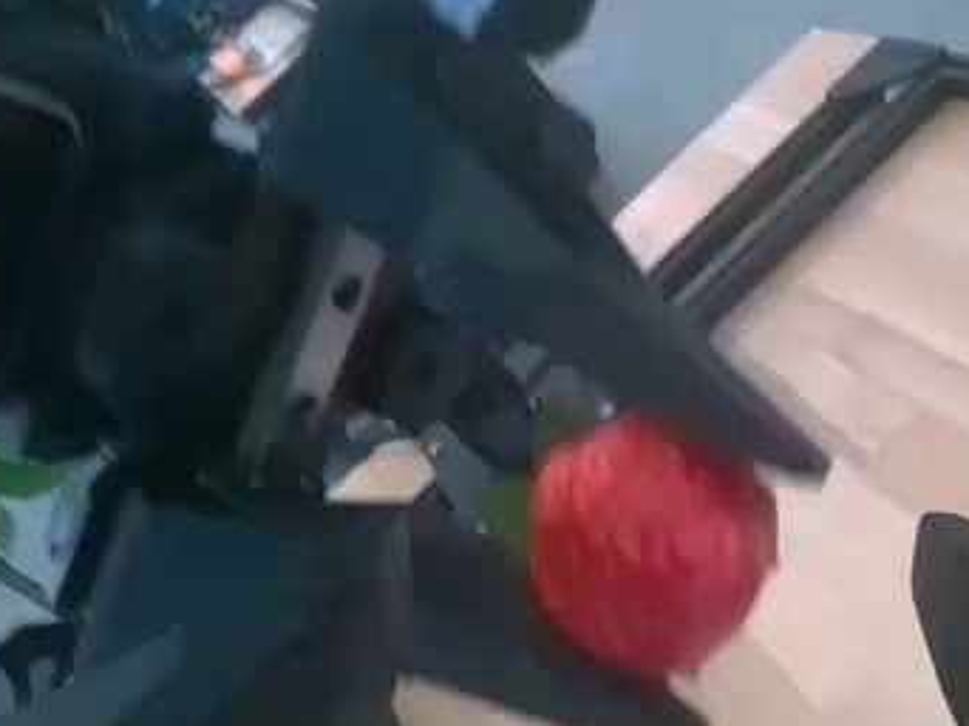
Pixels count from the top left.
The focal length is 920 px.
Q1. Gripper-to-red strawberry alignment offset, please.
A1. 0.1 inches left, 0.3 inches up

